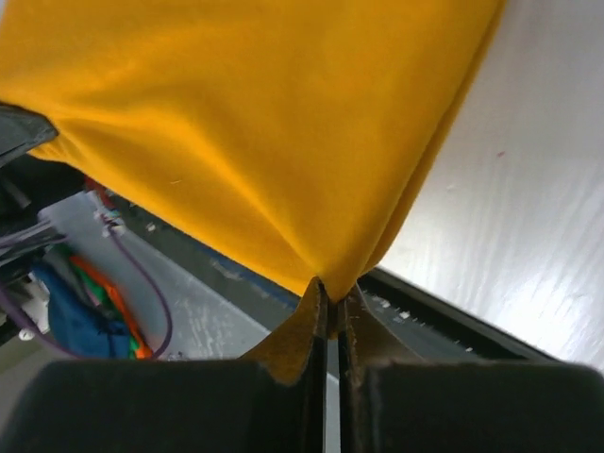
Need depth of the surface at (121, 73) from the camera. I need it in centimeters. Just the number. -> 18.8
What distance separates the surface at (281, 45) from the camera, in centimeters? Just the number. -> 15.9
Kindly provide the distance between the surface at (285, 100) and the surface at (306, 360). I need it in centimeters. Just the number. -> 11.4
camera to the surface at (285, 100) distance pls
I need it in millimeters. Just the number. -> 159
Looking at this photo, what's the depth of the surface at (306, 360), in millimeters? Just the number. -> 71
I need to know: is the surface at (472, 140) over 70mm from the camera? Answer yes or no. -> Yes.
